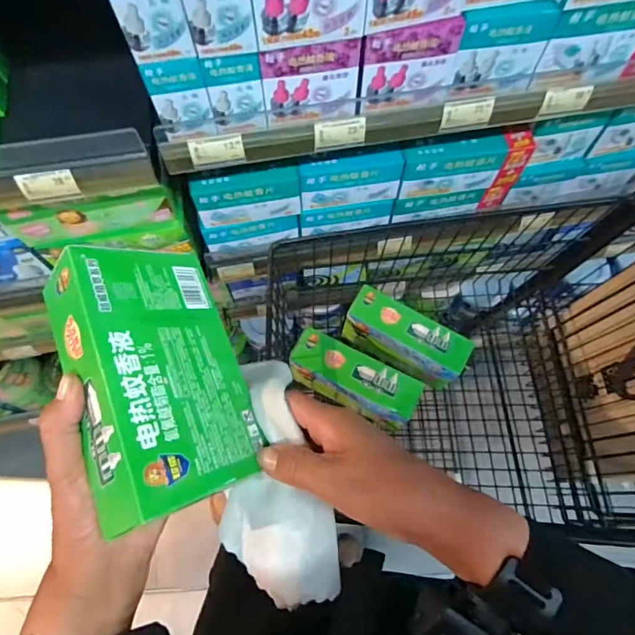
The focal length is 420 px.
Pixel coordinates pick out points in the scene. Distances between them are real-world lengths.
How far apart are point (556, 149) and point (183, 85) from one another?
59.5 centimetres

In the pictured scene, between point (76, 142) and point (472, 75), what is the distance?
48.3cm

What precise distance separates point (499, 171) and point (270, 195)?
37.4cm

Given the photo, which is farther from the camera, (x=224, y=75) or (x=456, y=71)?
(x=456, y=71)

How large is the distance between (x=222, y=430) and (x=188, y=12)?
0.374 metres

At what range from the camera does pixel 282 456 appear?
0.943 feet

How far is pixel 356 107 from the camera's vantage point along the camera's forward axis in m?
0.528

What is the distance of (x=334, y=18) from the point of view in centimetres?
42.2

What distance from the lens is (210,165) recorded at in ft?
1.789

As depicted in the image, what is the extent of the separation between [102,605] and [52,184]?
0.472 meters

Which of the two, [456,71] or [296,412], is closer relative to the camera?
[296,412]

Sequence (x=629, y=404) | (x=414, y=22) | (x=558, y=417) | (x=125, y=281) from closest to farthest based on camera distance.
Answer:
(x=125, y=281)
(x=414, y=22)
(x=629, y=404)
(x=558, y=417)

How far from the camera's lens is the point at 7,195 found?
1.785ft

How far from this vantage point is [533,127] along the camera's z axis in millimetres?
663

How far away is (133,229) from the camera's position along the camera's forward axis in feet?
2.175

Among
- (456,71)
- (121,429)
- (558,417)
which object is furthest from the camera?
(558,417)

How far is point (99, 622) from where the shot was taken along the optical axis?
10.47 inches

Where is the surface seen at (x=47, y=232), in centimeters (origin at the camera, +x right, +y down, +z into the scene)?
(-40.5, -12.8, 63.4)

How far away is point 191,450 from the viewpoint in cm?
27.1

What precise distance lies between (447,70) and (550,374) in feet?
1.795

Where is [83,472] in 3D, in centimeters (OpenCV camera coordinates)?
(-15.3, 10.1, 27.6)

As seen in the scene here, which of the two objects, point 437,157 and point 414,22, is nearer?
point 414,22

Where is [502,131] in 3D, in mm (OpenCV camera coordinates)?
(290, -291, 664)
